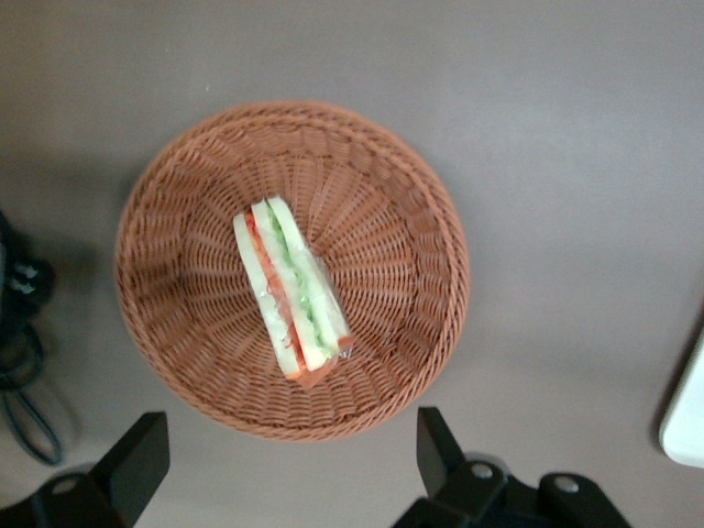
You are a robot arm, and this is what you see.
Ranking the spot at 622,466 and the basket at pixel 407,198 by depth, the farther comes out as the spot at 622,466.
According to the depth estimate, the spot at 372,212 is 37.5 centimetres from the camera.
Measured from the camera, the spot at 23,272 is 38.4 centimetres away.
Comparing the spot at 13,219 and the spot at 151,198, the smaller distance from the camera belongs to the spot at 151,198.
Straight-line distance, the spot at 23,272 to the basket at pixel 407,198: 35.1 centimetres.
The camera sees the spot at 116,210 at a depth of 39.4 centimetres.
